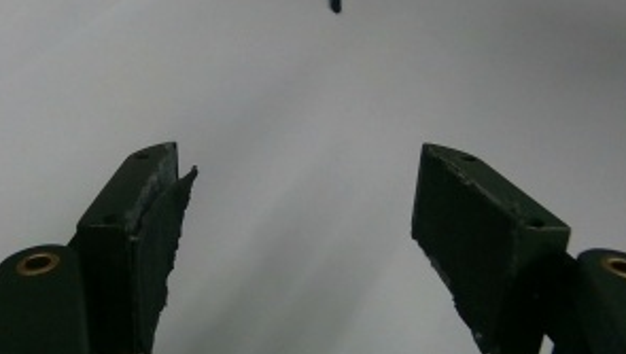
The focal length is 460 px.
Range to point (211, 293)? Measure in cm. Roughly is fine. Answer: Roughly 17 cm.
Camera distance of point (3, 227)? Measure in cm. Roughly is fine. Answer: Point (3, 227) sits about 17 cm away.
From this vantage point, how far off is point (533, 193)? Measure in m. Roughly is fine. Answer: Roughly 0.22 m.
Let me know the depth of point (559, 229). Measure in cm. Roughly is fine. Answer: Looks like 7 cm.
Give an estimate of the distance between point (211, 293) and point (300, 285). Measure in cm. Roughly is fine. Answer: The distance is about 3 cm.
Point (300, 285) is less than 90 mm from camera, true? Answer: no
